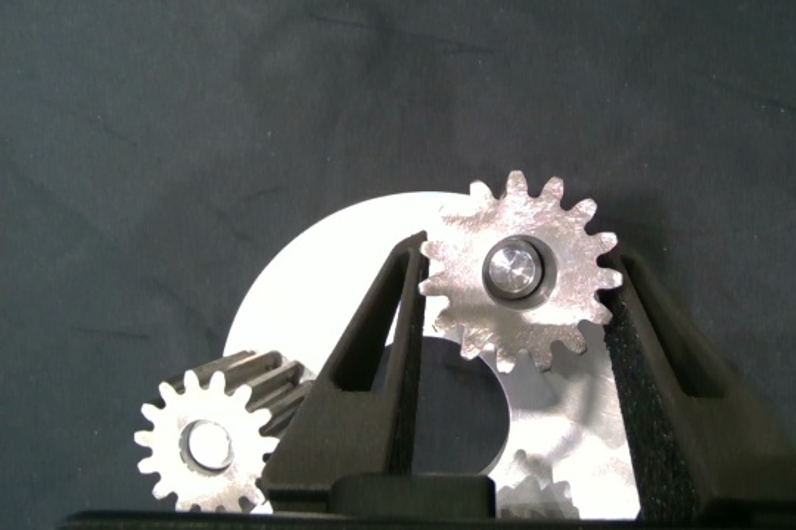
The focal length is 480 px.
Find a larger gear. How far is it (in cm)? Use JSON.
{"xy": [510, 251], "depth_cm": 10.1}
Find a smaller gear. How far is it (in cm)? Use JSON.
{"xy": [220, 421], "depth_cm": 13.0}
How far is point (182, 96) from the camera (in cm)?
16.3
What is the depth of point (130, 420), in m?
0.170
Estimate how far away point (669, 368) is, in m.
0.083
